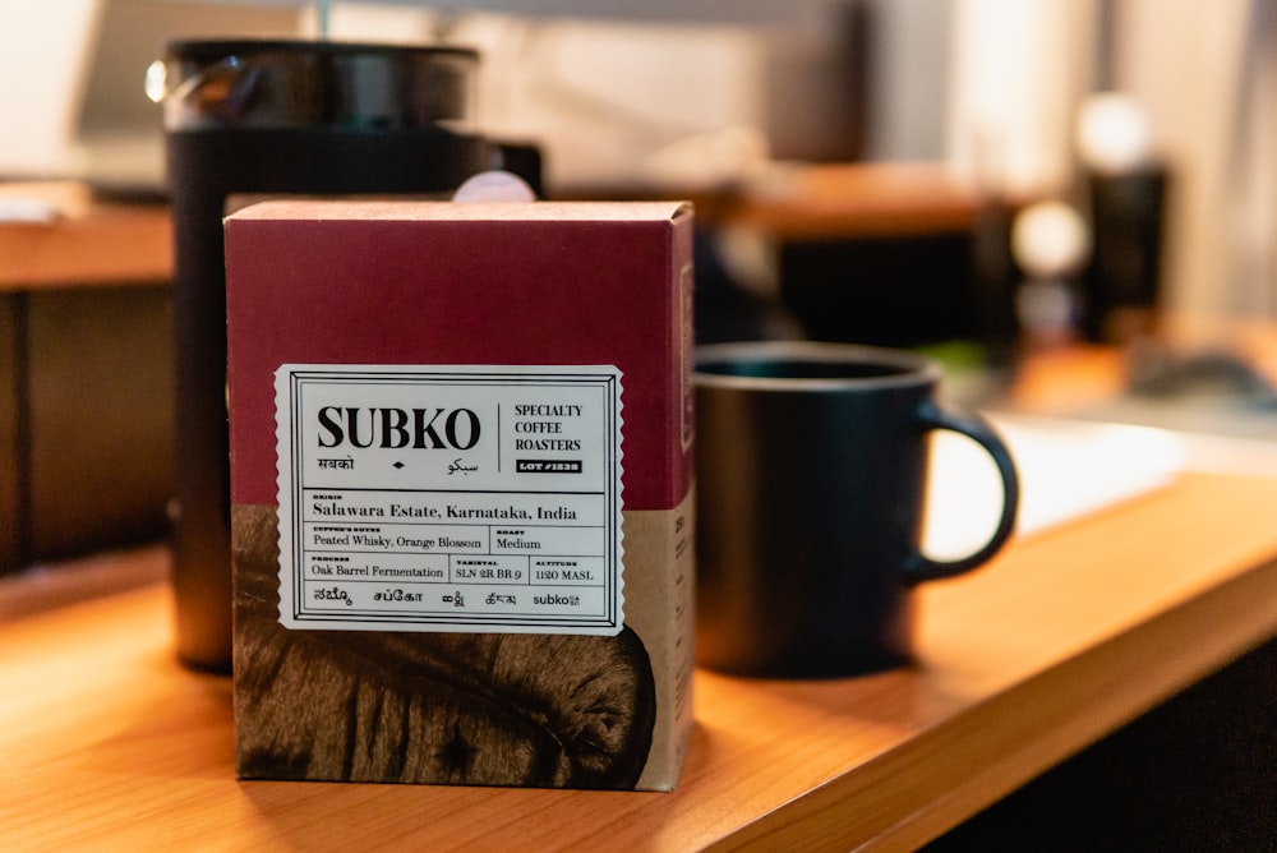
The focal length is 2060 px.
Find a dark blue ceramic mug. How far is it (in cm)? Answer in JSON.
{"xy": [820, 506], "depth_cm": 64.6}
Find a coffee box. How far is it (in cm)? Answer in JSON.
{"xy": [461, 492], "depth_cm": 56.3}
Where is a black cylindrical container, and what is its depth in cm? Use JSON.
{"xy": [276, 153], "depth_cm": 62.9}
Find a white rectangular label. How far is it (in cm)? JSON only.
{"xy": [450, 497], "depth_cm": 56.4}
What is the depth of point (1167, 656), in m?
0.718
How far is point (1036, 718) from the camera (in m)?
0.654
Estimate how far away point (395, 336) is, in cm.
56.0
